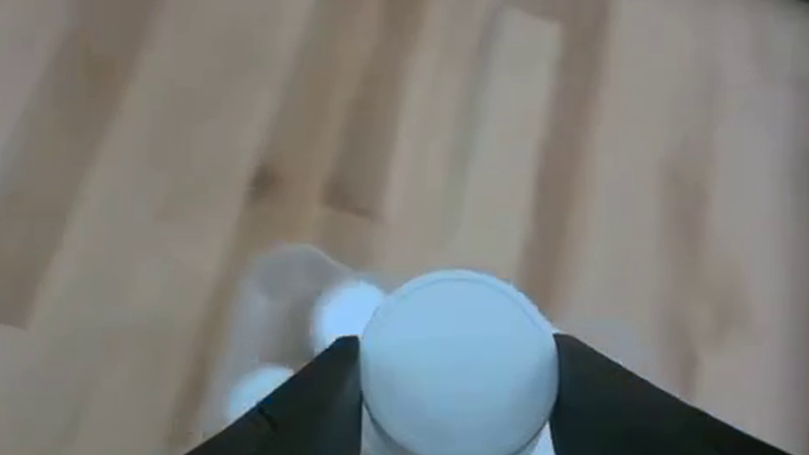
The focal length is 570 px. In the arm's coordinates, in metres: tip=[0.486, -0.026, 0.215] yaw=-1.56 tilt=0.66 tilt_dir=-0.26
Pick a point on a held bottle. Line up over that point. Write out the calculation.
Held bottle: pixel (458, 377)
Spot straight below the gripper: (454, 358)
Gap right in the picture ≈ -0.003 m
Gap up in the picture ≈ -0.005 m
Picture right, in the arm's axes = (cos(yaw), sin(yaw)) = (cos(-1.56), sin(-1.56)) = (0.011, -1.000)
Picture up, in the arm's axes = (-sin(yaw), cos(yaw)) = (1.000, 0.011)
Move = gap right × picture right + gap up × picture up = -0.003 × (0.011, -1.000) + (-0.005) × (1.000, 0.011) = (-0.005, 0.003) m
Target = tip + move = (0.486, -0.026) + (-0.005, 0.003) = (0.481, -0.023) m
Length of the move = √((-0.005)² + 0.003²) = 0.006 m
Lined up before the move (within 0.02 m)? 0.006 < 0.02, so yes
